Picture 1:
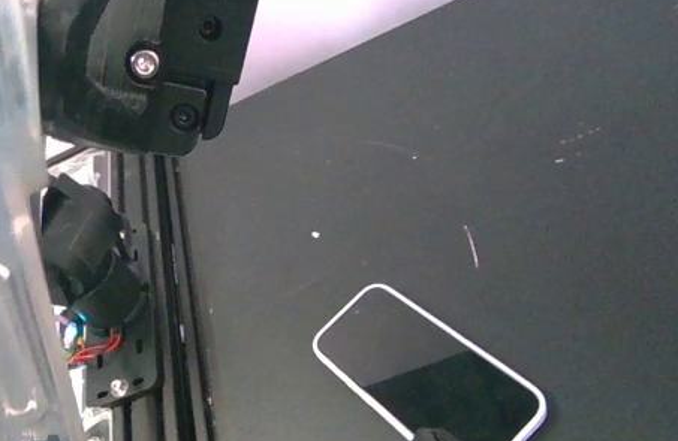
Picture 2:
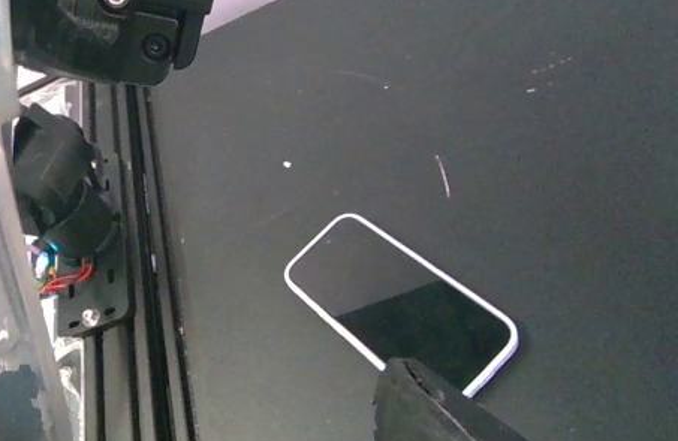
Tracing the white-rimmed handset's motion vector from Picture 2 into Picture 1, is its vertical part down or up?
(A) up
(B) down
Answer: B
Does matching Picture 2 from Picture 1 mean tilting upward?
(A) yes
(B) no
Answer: B
